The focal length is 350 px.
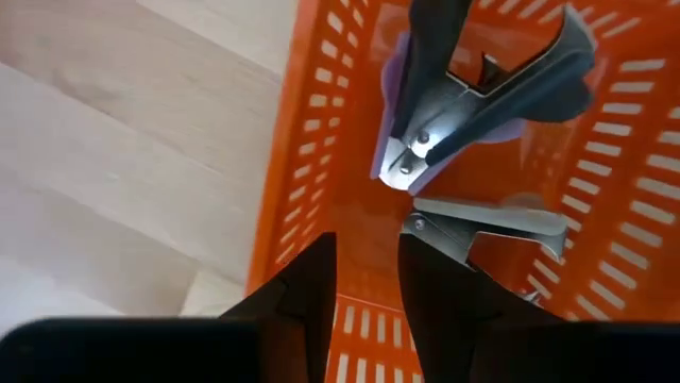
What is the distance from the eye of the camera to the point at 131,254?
6.42 inches

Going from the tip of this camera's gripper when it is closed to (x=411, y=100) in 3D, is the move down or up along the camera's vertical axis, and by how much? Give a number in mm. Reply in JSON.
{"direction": "up", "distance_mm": 45}

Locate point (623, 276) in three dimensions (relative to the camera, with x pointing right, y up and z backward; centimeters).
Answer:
(8.8, -2.6, -10.6)

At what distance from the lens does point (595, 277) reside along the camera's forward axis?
11.4 centimetres

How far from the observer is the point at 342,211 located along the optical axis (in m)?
0.146

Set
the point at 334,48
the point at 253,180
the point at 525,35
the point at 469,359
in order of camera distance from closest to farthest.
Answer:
the point at 469,359 < the point at 334,48 < the point at 525,35 < the point at 253,180

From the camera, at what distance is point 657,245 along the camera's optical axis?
0.098 metres

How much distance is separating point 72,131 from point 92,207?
3.5 cm

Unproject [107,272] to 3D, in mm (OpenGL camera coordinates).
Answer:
(-113, -40, -167)

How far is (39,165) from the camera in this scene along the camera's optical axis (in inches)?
6.13

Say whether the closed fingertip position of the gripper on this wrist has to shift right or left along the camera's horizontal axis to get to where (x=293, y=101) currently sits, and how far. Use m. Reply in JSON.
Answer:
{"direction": "left", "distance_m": 0.022}

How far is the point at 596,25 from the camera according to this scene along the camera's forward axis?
11.2cm

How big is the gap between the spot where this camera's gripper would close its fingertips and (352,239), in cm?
4.0

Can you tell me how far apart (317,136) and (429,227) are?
5.1 centimetres

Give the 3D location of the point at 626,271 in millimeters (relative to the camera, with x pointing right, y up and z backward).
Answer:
(88, -25, -105)

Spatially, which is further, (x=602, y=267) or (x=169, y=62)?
(x=169, y=62)

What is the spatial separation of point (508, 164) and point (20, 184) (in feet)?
0.710

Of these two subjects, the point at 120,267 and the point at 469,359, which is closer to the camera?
the point at 469,359

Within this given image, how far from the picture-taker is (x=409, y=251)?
93mm

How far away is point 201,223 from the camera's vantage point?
0.156 m

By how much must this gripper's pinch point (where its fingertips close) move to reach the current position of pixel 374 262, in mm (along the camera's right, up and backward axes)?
(5, -13, -42)

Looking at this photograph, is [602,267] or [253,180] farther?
[253,180]

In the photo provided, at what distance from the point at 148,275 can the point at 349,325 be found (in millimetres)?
99

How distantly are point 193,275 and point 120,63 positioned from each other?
97 millimetres

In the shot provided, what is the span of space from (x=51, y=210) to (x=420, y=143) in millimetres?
171

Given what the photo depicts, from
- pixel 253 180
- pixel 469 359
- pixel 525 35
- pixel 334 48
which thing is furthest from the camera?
pixel 253 180

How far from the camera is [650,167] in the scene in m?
0.102
